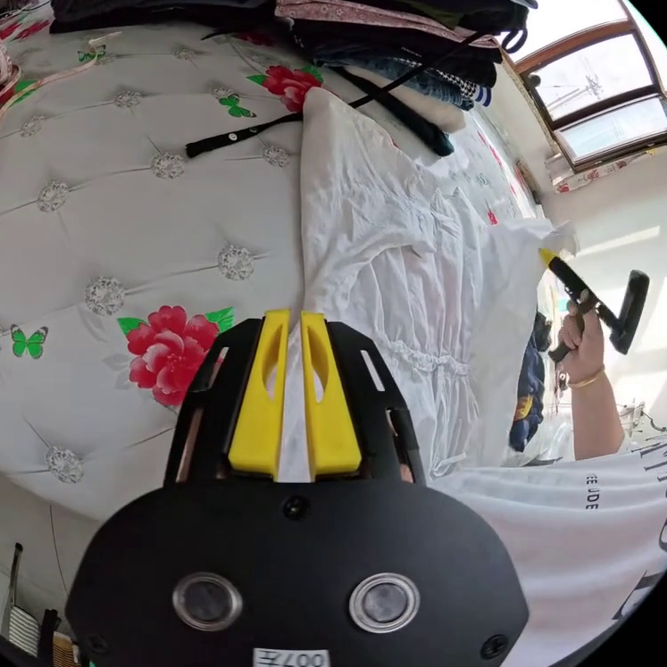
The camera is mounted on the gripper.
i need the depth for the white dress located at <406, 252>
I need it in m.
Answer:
0.441
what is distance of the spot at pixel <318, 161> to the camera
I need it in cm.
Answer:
33.8
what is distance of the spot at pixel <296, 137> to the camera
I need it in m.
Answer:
0.354
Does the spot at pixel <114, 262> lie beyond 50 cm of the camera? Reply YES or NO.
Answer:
NO
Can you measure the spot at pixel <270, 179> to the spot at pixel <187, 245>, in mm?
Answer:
166
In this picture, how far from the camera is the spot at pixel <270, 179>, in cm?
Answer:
32.0
